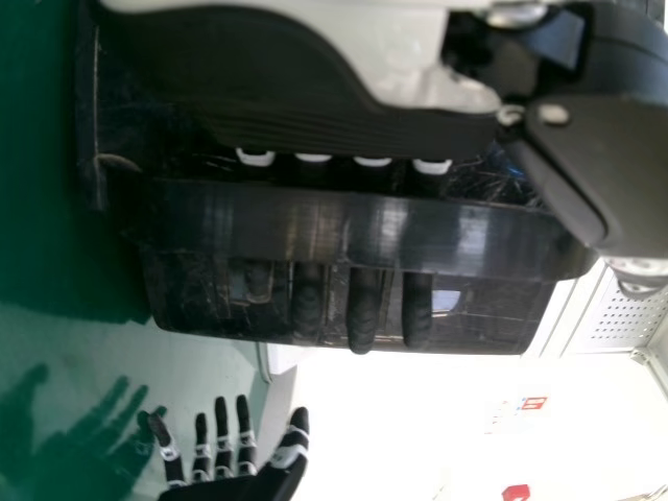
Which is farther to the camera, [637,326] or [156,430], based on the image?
[637,326]

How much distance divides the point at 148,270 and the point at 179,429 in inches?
6.85

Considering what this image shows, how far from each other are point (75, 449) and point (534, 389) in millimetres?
849

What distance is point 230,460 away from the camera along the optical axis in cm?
26.6

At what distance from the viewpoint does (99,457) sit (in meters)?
0.195

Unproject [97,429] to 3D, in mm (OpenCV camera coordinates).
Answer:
(-142, 109, 194)

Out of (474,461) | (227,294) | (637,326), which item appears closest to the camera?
(227,294)

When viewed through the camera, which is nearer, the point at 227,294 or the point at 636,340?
the point at 227,294

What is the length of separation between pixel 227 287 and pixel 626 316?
0.721m

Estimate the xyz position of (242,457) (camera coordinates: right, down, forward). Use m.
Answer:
(-0.074, 0.159, 0.269)

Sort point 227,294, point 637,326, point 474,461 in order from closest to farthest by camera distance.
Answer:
point 227,294 → point 637,326 → point 474,461

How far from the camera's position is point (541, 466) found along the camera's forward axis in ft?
3.000

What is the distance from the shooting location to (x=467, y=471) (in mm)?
928

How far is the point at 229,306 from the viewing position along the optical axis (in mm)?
238

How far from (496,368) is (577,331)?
18.6 cm

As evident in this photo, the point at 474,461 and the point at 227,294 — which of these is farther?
the point at 474,461

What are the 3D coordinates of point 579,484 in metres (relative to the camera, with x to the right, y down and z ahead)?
(0.702, 0.725, 0.951)

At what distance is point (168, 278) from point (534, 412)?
2.899 feet

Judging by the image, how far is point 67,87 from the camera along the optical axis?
0.144m

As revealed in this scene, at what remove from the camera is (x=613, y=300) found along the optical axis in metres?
0.611

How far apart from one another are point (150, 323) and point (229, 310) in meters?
0.065

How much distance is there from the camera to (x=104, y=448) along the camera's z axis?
0.661 ft

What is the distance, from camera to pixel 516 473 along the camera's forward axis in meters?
0.929
